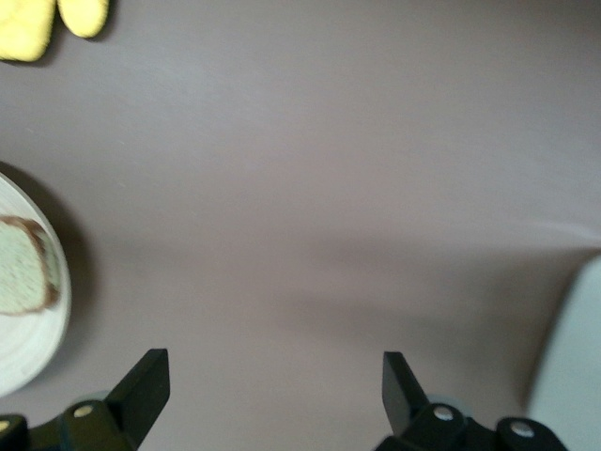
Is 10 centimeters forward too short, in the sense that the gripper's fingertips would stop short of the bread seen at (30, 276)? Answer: Yep
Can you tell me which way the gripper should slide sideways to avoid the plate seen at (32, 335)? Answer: Right
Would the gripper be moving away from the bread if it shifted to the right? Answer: Yep
